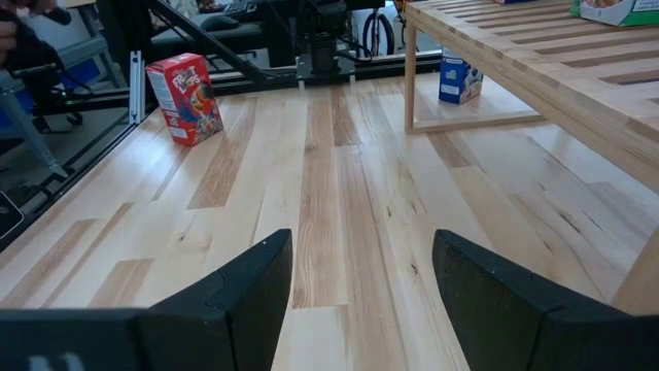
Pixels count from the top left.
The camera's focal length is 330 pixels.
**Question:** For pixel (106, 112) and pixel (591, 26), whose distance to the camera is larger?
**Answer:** Pixel (106, 112).

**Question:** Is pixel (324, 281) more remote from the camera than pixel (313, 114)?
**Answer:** Nope.

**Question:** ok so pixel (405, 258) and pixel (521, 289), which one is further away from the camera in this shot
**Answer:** Pixel (405, 258).

